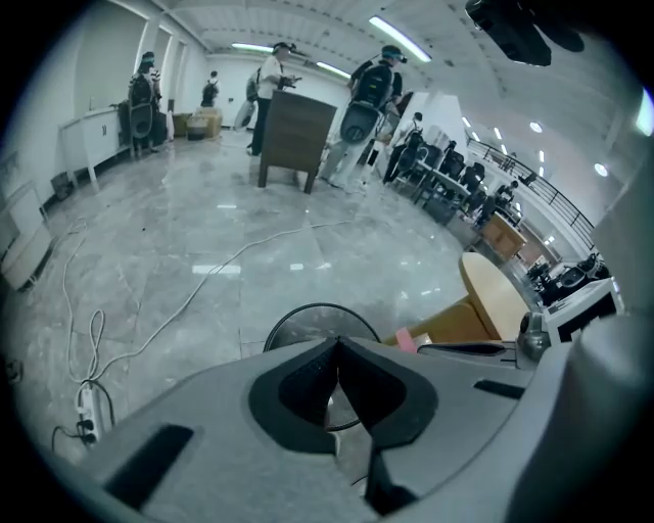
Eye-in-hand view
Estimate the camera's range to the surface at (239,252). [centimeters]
The surface at (239,252) sits about 63.5cm away.

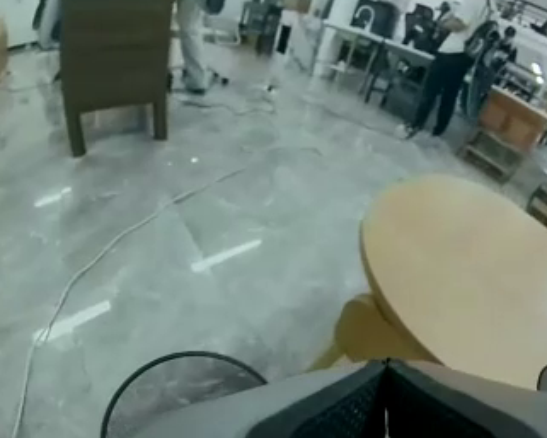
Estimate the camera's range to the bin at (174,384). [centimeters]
The bin at (174,384) sits about 52.3cm away.

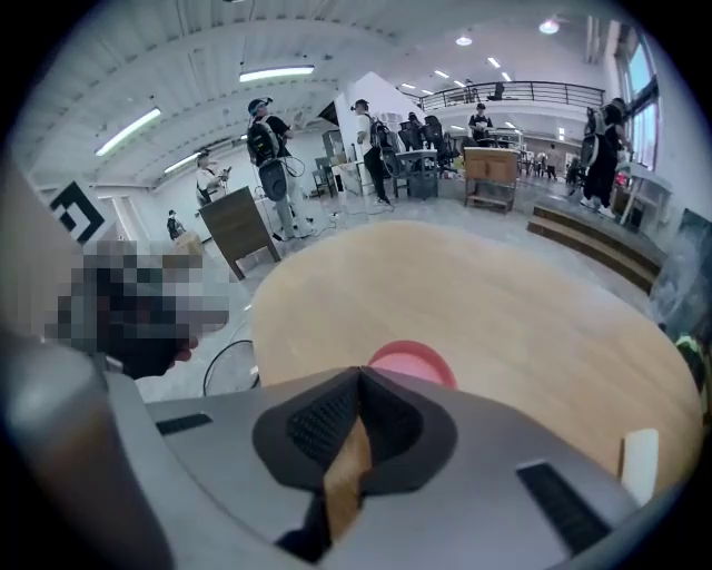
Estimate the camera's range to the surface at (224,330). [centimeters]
The surface at (224,330) sits about 90.4cm away.

